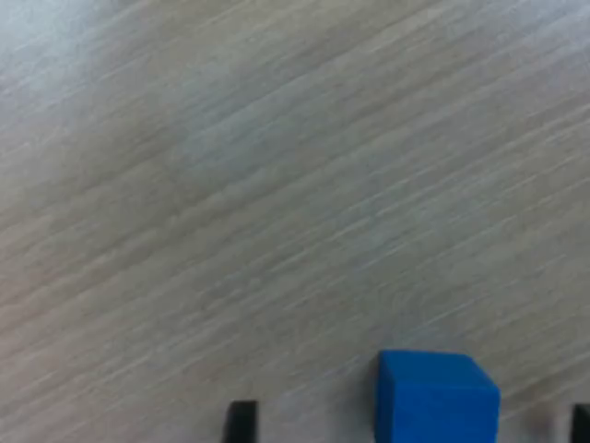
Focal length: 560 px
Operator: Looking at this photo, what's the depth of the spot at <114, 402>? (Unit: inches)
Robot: 6 inches
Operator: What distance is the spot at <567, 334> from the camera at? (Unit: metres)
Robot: 0.16 metres
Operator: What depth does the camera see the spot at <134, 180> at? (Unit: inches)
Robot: 6 inches
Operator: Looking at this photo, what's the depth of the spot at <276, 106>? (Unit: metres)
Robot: 0.15 metres
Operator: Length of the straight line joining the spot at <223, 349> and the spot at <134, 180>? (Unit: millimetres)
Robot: 53 millimetres
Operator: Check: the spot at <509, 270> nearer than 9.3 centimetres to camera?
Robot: No
